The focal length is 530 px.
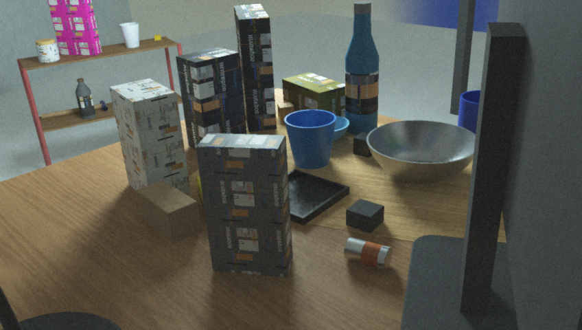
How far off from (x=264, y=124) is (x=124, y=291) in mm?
489

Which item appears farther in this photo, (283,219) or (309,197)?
(309,197)

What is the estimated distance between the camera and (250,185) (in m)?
0.555

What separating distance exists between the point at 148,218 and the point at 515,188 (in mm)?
481

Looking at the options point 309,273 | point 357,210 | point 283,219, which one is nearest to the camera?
point 283,219

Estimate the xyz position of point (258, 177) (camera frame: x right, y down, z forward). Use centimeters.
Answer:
(-3.4, 1.3, 54.9)

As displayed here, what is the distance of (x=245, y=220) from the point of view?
0.576 metres

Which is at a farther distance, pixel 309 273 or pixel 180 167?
pixel 180 167

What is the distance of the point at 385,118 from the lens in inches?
40.90

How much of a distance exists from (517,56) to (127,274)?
0.474 metres

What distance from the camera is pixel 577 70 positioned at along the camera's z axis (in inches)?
9.39

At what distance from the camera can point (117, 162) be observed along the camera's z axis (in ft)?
2.990

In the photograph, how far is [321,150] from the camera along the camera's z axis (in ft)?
2.727

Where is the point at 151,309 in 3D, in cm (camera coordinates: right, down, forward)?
(-14.9, 15.4, 56.2)

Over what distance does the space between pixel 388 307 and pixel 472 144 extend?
0.357 meters

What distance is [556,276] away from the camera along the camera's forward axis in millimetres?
246

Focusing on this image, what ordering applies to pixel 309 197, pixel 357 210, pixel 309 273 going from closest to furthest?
pixel 309 273, pixel 357 210, pixel 309 197

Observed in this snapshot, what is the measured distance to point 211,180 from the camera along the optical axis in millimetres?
562

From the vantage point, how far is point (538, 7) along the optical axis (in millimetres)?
361

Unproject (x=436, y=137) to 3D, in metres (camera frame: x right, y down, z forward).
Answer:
(0.237, -0.045, 0.859)

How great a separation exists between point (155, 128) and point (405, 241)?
0.366 m

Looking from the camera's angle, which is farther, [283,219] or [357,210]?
[357,210]

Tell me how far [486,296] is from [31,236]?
1.883ft
